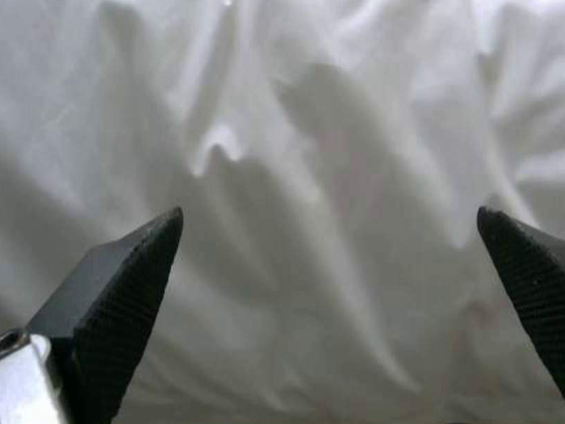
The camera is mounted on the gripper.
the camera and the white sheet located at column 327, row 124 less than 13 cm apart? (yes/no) no
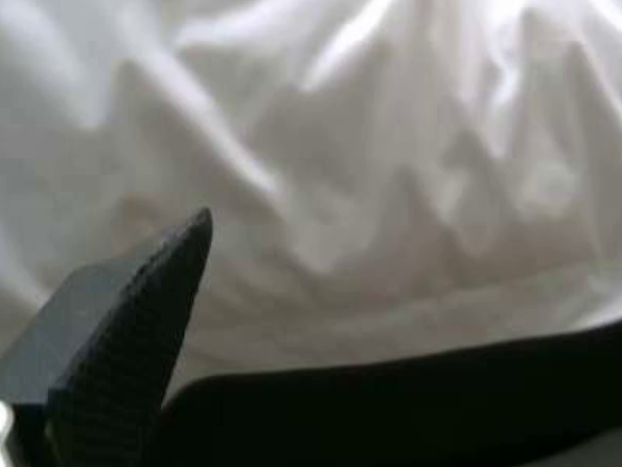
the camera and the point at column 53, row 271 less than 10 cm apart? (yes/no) no
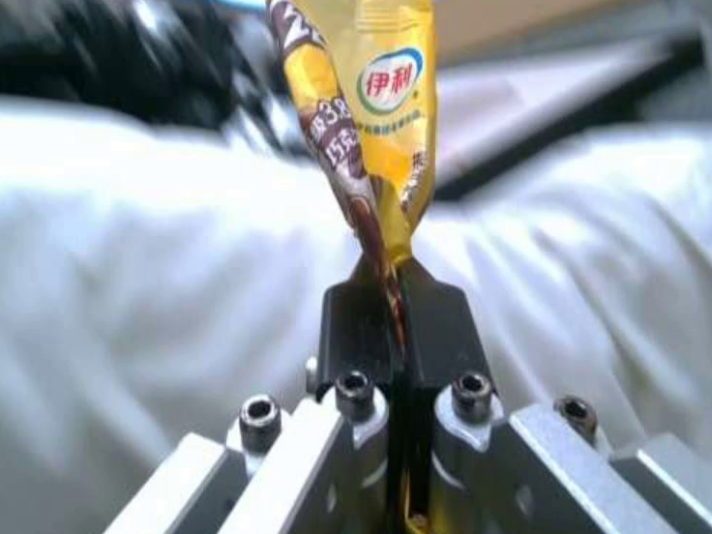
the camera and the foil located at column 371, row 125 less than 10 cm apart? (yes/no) no
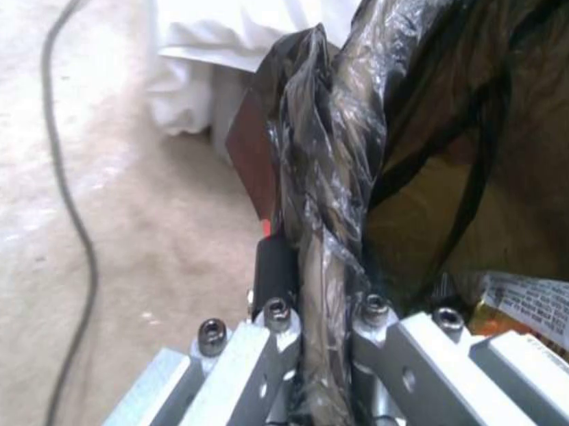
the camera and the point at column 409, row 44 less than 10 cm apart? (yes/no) no
